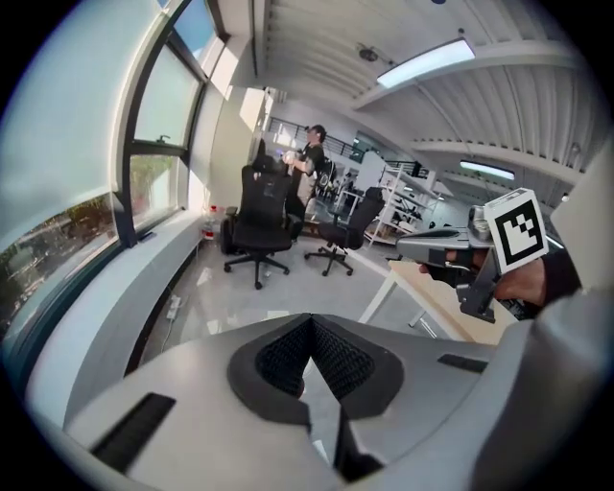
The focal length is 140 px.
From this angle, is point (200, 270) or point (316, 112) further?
point (316, 112)

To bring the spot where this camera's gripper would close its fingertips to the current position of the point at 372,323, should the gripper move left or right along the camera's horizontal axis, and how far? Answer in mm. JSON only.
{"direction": "right", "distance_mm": 593}

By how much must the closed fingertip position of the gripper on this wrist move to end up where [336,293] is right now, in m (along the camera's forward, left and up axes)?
(1.364, -0.292, -0.469)

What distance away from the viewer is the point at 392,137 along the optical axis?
258.7cm

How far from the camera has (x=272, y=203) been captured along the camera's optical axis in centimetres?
143.8

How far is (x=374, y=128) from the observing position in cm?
246.5

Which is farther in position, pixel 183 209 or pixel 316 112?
pixel 316 112

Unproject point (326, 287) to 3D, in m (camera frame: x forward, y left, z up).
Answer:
(1.534, -0.204, -0.464)

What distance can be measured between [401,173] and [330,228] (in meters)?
2.38

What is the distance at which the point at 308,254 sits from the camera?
6.421 ft

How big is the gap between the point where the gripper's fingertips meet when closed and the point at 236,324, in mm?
1053

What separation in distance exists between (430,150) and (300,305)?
3.95 meters

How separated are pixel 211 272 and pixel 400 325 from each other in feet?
6.36

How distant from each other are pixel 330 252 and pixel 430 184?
167.51 inches

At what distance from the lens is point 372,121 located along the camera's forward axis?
232.8cm

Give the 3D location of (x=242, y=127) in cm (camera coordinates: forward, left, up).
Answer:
(120.3, 68.8, 123.8)

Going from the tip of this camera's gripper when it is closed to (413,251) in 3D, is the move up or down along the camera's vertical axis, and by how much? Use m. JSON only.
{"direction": "up", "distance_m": 0.044}

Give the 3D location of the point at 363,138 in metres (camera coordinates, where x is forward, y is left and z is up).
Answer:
(4.507, -2.052, 3.950)

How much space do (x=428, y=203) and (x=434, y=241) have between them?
16.838 ft

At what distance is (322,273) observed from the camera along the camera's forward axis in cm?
173.6

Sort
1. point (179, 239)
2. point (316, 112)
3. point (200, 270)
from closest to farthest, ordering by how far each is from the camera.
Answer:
point (179, 239)
point (200, 270)
point (316, 112)

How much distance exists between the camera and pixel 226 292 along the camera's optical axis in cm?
110.2

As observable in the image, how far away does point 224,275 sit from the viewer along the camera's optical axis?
1252 millimetres

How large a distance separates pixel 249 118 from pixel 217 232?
51.87 inches

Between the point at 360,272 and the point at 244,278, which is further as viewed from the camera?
the point at 360,272

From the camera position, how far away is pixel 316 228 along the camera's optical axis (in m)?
2.92

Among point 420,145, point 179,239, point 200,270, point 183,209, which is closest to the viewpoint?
point 179,239
